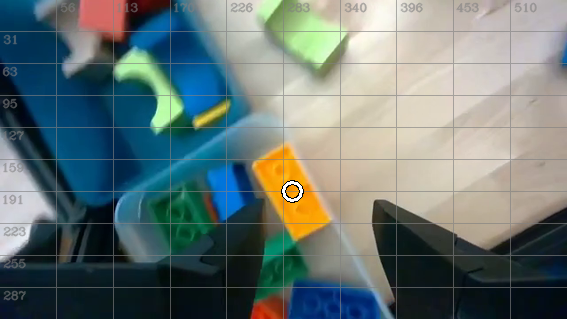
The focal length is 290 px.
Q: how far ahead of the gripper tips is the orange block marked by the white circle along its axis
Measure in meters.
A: 0.088 m
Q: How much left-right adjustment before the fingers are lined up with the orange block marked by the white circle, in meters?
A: 0.006 m left
